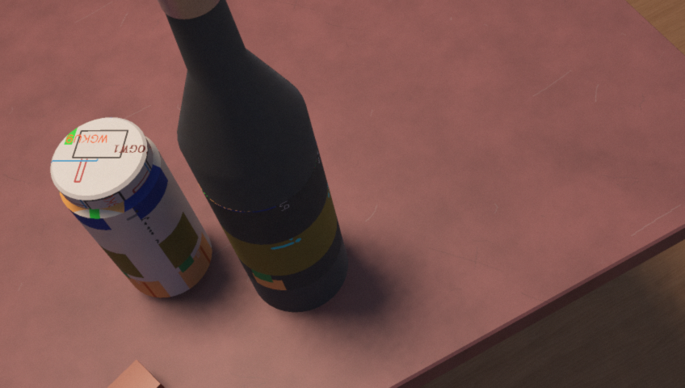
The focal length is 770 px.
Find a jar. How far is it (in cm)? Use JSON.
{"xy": [132, 205], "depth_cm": 48.9}
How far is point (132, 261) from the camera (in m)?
0.540
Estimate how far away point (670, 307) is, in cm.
116.9
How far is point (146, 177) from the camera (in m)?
0.490
